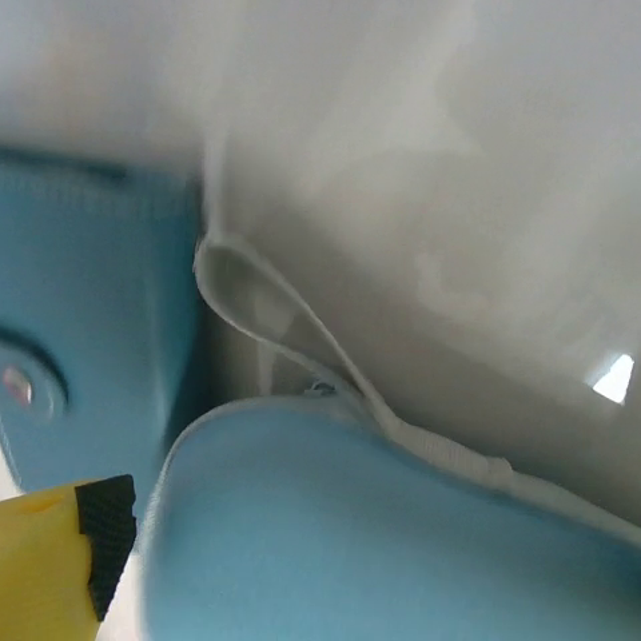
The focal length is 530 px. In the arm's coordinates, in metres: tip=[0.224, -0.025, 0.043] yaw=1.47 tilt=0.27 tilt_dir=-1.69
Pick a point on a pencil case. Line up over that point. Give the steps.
Pencil case: pixel (358, 548)
Spot straight below the gripper: (389, 508)
Error right in the image ≈ -0.004 m
Error up in the image ≈ -0.003 m
Image right, in the arm's axes = (cos(yaw), sin(yaw)) = (cos(1.47), sin(1.47)) = (0.101, 0.995)
Image up, in the arm's axes = (-sin(yaw), cos(yaw)) = (-0.995, 0.101)
Move = error right * image right + error up * image up = -0.004 * (0.101, 0.995) + (-0.003) * (-0.995, 0.101) = (0.003, -0.004) m
New position = tip + move = (0.224, -0.025) + (0.003, -0.004) = (0.227, -0.029) m
Length of the move = sqrt(0.003^2 + (-0.004)^2) = 0.005 m
Lined up already (within 0.02 m)? 0.005 < 0.02, so yes
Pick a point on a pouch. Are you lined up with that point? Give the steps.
Pouch: pixel (64, 321)
Spot straight below the gripper: (389, 508)
Error right in the image ≈ -0.078 m
Error up in the image ≈ 0.021 m
Image right, in the arm's axes = (cos(yaw), sin(yaw)) = (cos(1.47), sin(1.47)) = (0.101, 0.995)
Image up, in the arm's axes = (-sin(yaw), cos(yaw)) = (-0.995, 0.101)
Move = error right * image right + error up * image up = -0.078 * (0.101, 0.995) + 0.021 * (-0.995, 0.101) = (-0.029, -0.075) m
New position = tip + move = (0.224, -0.025) + (-0.029, -0.075) = (0.195, -0.100) m
Length of the move = sqrt((-0.029)^2 + (-0.075)^2) = 0.080 m
Lined up (within 0.02 m)? 0.080 >= 0.02, so no
